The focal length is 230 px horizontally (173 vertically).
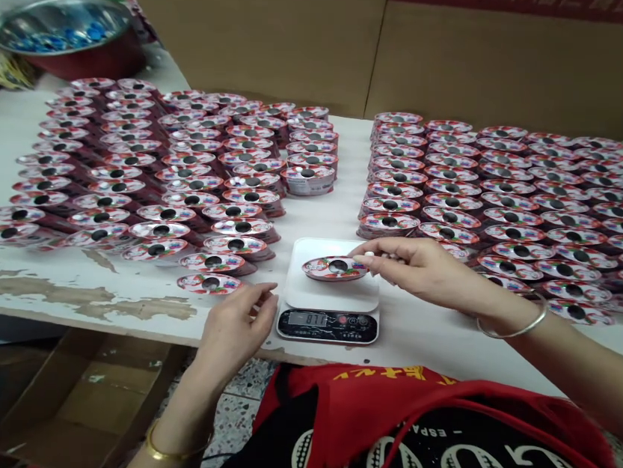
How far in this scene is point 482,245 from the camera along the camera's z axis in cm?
36.0

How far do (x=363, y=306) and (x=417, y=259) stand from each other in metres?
0.167

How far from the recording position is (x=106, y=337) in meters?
0.988

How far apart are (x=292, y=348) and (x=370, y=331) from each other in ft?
0.392

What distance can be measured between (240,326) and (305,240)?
19.0 centimetres

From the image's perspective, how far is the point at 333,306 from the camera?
0.325 m

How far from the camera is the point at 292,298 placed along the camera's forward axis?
1.103ft

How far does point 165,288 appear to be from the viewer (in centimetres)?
39.1

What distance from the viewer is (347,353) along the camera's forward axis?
1.059 ft

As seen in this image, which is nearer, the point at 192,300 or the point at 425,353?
the point at 425,353

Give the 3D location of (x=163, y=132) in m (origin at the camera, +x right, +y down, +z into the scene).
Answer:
(-0.288, -0.263, 0.511)

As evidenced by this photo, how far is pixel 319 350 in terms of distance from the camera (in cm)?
32.7

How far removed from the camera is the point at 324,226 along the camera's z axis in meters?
0.423

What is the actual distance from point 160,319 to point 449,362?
451mm

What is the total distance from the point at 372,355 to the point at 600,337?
1.166ft

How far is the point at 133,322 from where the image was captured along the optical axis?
0.373 meters

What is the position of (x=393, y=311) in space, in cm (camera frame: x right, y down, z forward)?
(12.9, 16.0, 34.1)

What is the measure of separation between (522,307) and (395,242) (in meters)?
0.114

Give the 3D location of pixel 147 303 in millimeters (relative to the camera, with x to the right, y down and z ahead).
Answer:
(-259, 148, 388)
